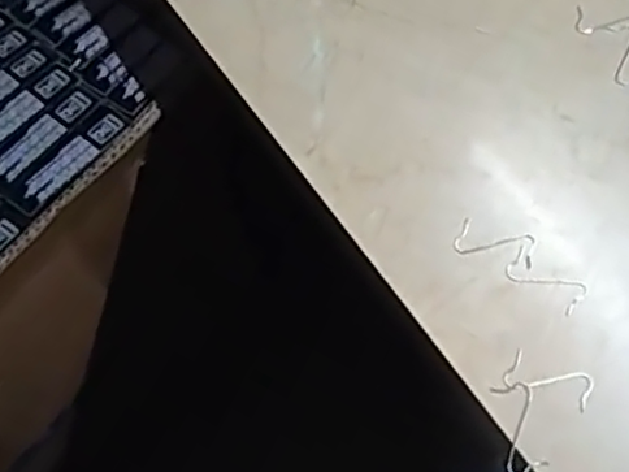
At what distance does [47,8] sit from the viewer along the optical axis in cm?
46.8

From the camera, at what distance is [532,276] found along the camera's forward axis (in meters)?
0.342

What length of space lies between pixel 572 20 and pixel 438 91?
0.083 meters

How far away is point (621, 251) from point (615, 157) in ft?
0.153

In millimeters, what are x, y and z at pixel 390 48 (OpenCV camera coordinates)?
(37, -92, 387)

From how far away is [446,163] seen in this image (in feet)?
1.200

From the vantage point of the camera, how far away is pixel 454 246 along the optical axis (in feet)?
1.144

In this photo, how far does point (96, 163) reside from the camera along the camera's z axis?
1.408 feet

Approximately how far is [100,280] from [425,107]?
0.261 meters

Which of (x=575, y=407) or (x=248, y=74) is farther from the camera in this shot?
(x=248, y=74)

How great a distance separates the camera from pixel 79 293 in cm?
51.7

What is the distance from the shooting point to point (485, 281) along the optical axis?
1.124ft

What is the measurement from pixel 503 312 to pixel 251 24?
0.612 ft

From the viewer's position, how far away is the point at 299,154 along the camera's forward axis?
0.366 m

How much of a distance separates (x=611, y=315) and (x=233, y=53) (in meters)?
0.212

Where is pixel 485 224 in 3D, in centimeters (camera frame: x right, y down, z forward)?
(7.6, -0.5, 35.1)

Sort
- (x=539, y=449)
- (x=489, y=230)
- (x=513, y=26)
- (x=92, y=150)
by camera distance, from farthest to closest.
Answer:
(x=92, y=150) > (x=513, y=26) > (x=489, y=230) > (x=539, y=449)

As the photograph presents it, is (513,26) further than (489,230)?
Yes

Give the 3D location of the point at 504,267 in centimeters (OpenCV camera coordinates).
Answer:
(8.3, 1.3, 34.4)

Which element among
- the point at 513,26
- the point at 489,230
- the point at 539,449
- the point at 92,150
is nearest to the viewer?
the point at 539,449

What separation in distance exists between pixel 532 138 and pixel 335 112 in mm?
93

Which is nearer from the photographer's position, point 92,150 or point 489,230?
point 489,230

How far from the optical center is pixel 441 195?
359 millimetres
